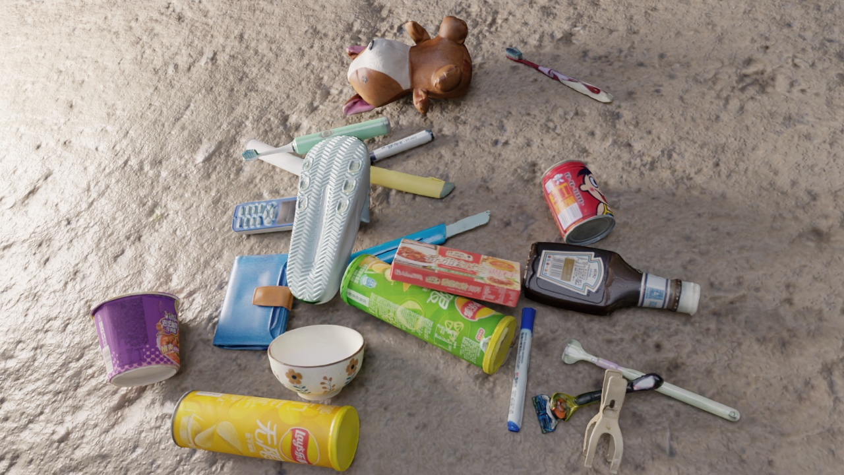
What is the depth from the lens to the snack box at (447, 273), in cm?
73.2
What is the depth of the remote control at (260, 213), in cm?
88.0
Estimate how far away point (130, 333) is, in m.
0.743
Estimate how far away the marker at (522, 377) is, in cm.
70.5
